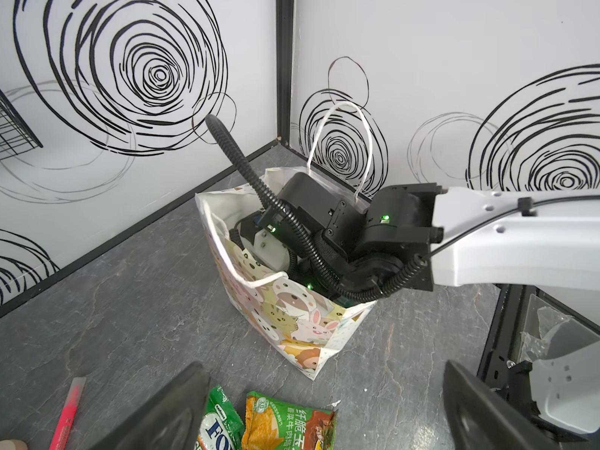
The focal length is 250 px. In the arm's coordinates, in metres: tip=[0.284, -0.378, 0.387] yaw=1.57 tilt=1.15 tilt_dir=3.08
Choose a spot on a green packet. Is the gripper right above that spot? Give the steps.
Green packet: pixel (281, 425)
Where the gripper would land: (293, 425)
Offset right in the image ≈ -0.016 m
Offset up in the image ≈ -0.001 m
Image right, in the arm's axes = (cos(yaw), sin(yaw)) = (cos(1.57), sin(1.57)) = (0.001, 1.000)
Image up, in the arm's axes = (-sin(yaw), cos(yaw)) = (-1.000, 0.001)
Move = offset right * image right + offset up * image up = -0.016 * (0.001, 1.000) + (-0.001) * (-1.000, 0.001) = (0.001, -0.016) m
New position = tip + move = (0.284, -0.378) + (0.001, -0.016) = (0.285, -0.394) m
Length of the move = sqrt(0.001^2 + (-0.016)^2) = 0.016 m
Lined up (within 0.02 m)? 0.016 < 0.02, so yes
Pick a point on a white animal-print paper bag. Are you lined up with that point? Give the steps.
White animal-print paper bag: pixel (306, 327)
Where the gripper would land: (293, 425)
Offset right in the image ≈ 0.003 m
Offset up in the image ≈ 0.076 m
Image right, in the arm's axes = (cos(yaw), sin(yaw)) = (cos(1.57), sin(1.57)) = (0.001, 1.000)
Image up, in the arm's axes = (-sin(yaw), cos(yaw)) = (-1.000, 0.001)
Move = offset right * image right + offset up * image up = 0.003 * (0.001, 1.000) + 0.076 * (-1.000, 0.001) = (-0.076, 0.003) m
New position = tip + move = (0.284, -0.378) + (-0.076, 0.003) = (0.208, -0.375) m
Length of the move = sqrt((-0.076)^2 + 0.003^2) = 0.076 m
Lined up (within 0.02 m)? 0.076 >= 0.02, so no
